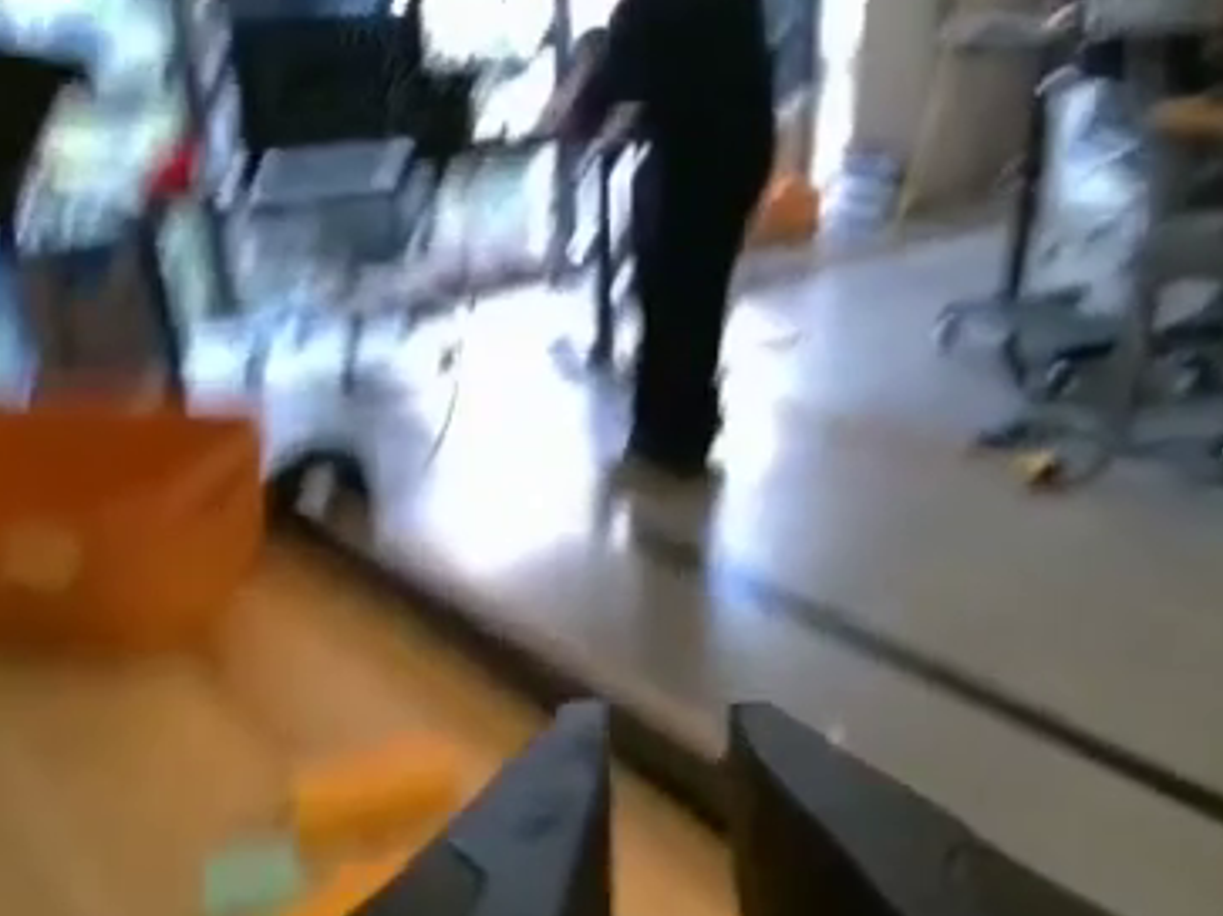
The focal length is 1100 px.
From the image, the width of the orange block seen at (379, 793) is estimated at 3 cm.
